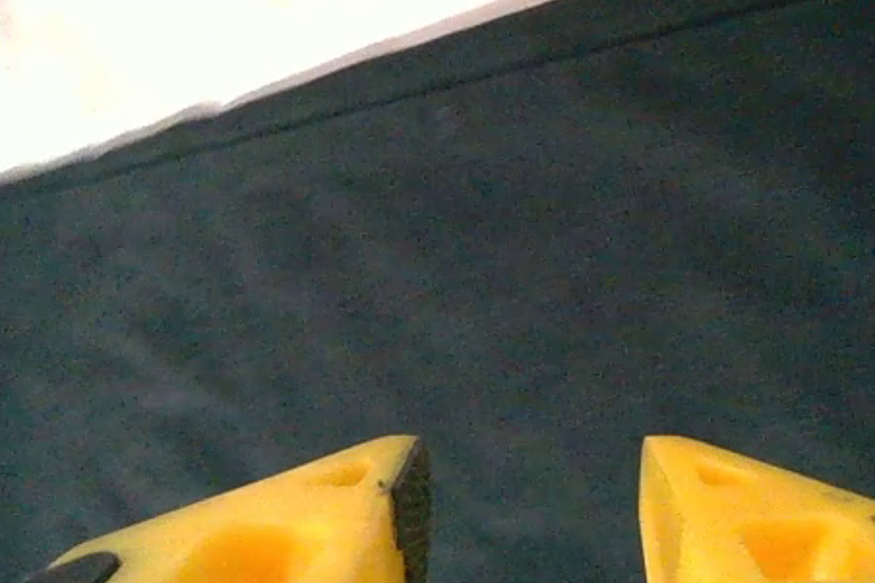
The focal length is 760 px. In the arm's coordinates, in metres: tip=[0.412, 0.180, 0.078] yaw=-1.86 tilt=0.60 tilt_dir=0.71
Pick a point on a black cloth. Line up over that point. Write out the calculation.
Black cloth: at (788, 196)
Going straight down, the gripper lands at: (694, 328)
Offset right in the image ≈ 0.017 m
Offset up in the image ≈ 0.027 m
Image right, in the arm's axes = (cos(yaw), sin(yaw)) = (cos(-1.86), sin(-1.86)) = (-0.285, -0.958)
Image up, in the arm's axes = (-sin(yaw), cos(yaw)) = (0.958, -0.285)
Move = offset right · image right + offset up · image up = 0.017 · (-0.285, -0.958) + 0.027 · (0.958, -0.285) = (0.021, -0.024) m
Target = tip + move = (0.412, 0.180) + (0.021, -0.024) = (0.433, 0.156) m
Length of the move = √(0.021² + (-0.024)²) = 0.032 m
Lined up before moving (within 0.02 m)? 0.032 ≥ 0.02, so no
